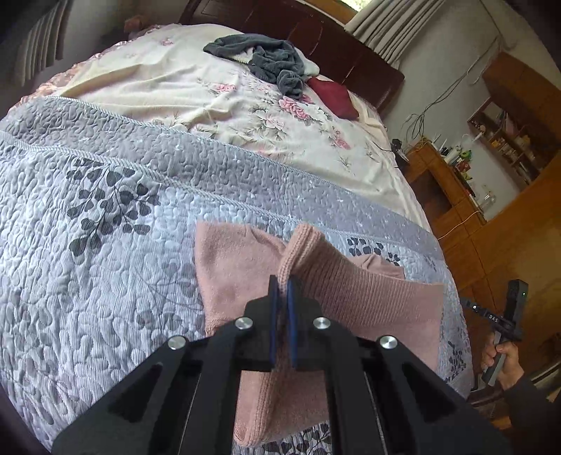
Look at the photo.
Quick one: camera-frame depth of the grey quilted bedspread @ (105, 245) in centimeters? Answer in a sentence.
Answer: The grey quilted bedspread @ (105, 245) is at a depth of 21 cm.
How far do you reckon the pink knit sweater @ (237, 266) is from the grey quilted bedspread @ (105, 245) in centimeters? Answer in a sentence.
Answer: The 3D distance between the pink knit sweater @ (237, 266) and the grey quilted bedspread @ (105, 245) comes to 20 cm.
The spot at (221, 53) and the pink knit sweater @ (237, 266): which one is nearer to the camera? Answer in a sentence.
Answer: Between the spot at (221, 53) and the pink knit sweater @ (237, 266), the one closer to the camera is the pink knit sweater @ (237, 266).
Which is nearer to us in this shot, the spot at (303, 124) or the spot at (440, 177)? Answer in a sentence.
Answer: Of the spot at (303, 124) and the spot at (440, 177), the shallower in depth is the spot at (303, 124).
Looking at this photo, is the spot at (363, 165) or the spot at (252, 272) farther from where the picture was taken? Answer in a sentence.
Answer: In terms of distance to the camera, between the spot at (363, 165) and the spot at (252, 272) the larger belongs to the spot at (363, 165).
